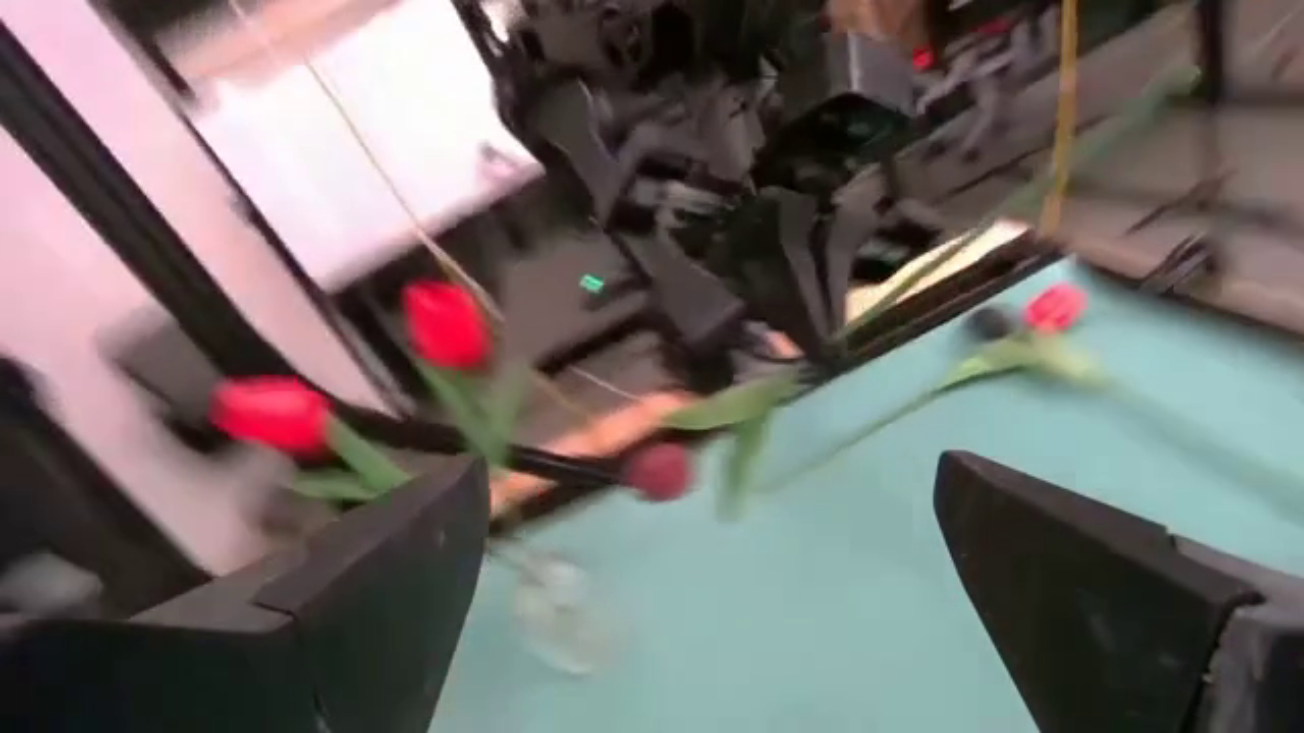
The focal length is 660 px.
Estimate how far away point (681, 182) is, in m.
0.295
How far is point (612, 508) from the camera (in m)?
0.670
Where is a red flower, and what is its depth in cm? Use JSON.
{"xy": [269, 410], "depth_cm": 32.2}
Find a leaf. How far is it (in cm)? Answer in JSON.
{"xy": [329, 485], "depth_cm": 36.8}
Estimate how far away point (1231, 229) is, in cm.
200.4
